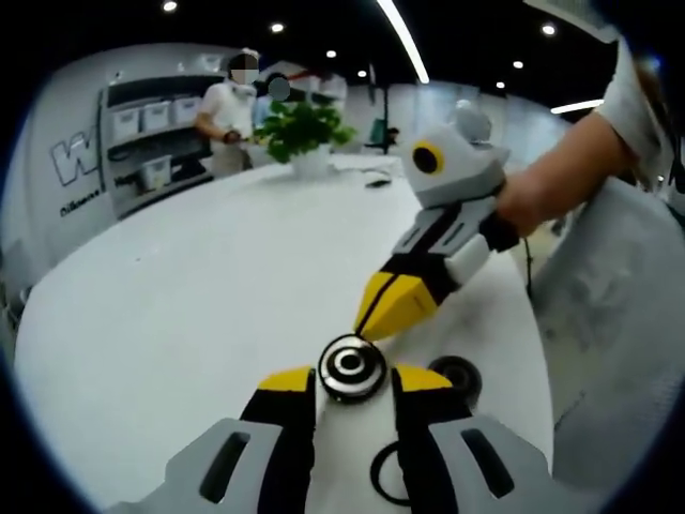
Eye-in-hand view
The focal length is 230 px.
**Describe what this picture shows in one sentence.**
A wide-angle view shows grippers with yellow tips around a small round metallic and black part on a white table, with an arm at the right and people, shelves and a plant in the background.

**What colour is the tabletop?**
White

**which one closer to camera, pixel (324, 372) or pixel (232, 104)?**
pixel (324, 372)

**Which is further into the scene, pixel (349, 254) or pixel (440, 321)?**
pixel (349, 254)

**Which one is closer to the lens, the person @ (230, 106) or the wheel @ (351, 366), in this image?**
the wheel

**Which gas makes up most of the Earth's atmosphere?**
Nitrogen

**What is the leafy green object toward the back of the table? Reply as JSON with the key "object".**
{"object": "potted plant"}

